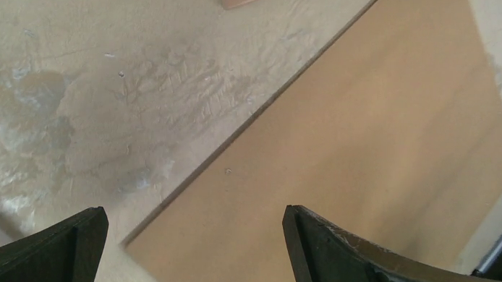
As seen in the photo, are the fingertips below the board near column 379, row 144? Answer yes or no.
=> Yes
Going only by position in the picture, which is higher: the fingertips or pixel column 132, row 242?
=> The fingertips
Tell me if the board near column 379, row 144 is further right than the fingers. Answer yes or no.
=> Yes
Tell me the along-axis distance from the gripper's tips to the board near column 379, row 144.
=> 12.9 cm
